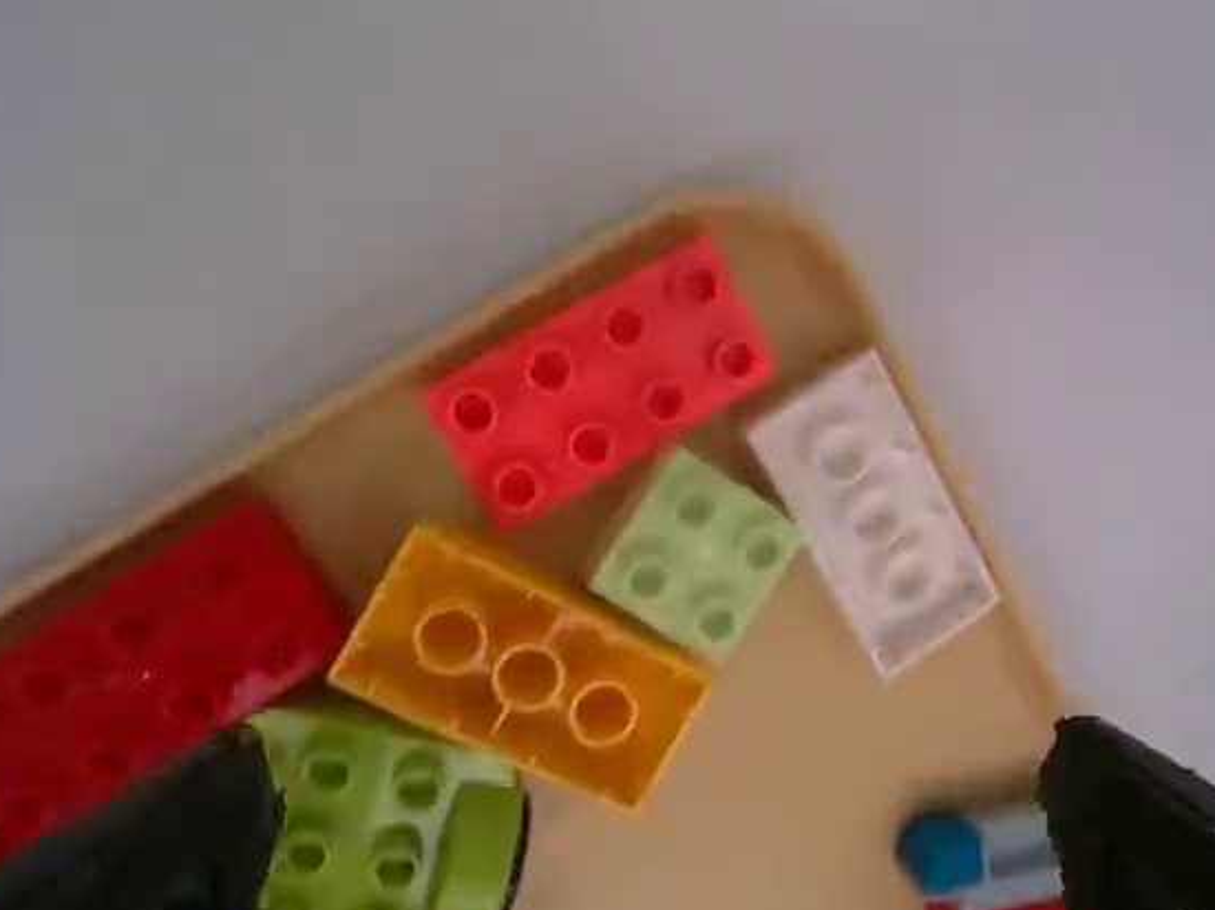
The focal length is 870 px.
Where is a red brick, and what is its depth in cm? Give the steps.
Pixel: (599, 381)
Edges: (459, 465), (741, 300)
Size in the image = sqrt((741 - 459)^2 + (465 - 300)^2) = 327 px
Actual size: about 6.3 cm
Depth = focal length * actual size / size in the image = 870 * 6.3 / 327 = 16.8 cm
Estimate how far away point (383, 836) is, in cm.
15.9
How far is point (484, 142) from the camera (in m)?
0.17
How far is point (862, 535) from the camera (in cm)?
18.2
